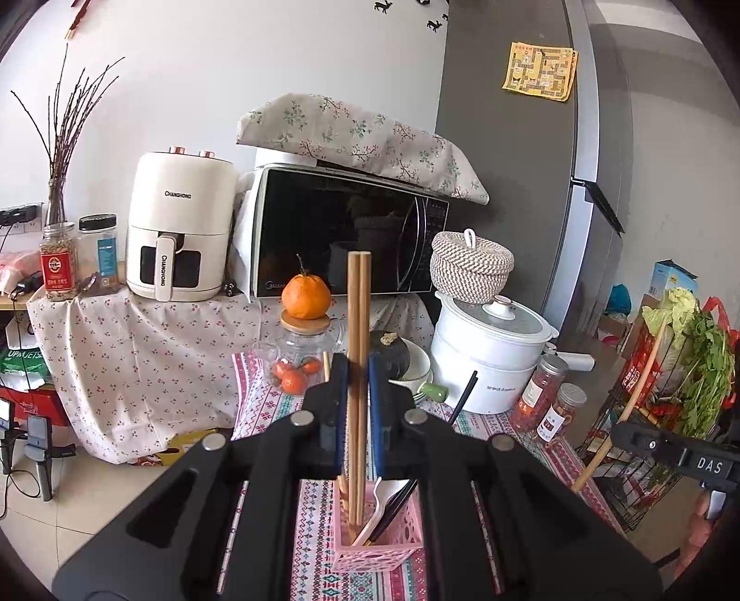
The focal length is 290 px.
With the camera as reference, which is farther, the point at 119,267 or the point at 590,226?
the point at 590,226

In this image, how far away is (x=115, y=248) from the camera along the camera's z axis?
41.2cm

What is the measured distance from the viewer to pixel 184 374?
517 mm

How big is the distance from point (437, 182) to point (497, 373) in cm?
41.7

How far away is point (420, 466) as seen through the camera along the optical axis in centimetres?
6.5

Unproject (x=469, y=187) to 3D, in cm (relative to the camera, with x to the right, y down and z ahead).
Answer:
(26.7, -24.5, 60.8)

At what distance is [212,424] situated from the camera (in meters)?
0.529

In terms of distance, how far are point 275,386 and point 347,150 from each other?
17.05 inches

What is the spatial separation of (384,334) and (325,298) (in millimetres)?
118

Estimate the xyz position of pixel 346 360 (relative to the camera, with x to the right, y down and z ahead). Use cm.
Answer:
(-0.5, 3.0, 12.1)

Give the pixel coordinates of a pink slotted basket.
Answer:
(377, 550)

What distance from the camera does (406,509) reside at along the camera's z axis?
20.4cm

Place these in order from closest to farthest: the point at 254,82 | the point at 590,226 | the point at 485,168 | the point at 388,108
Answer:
1. the point at 590,226
2. the point at 254,82
3. the point at 485,168
4. the point at 388,108

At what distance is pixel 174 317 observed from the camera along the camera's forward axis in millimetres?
475

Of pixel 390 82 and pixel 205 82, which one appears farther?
pixel 390 82

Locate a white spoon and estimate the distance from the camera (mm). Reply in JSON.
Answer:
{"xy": [379, 504], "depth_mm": 199}

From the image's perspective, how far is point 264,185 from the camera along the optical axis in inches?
17.40

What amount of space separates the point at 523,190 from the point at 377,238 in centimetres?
43.1

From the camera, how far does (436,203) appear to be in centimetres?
63.6
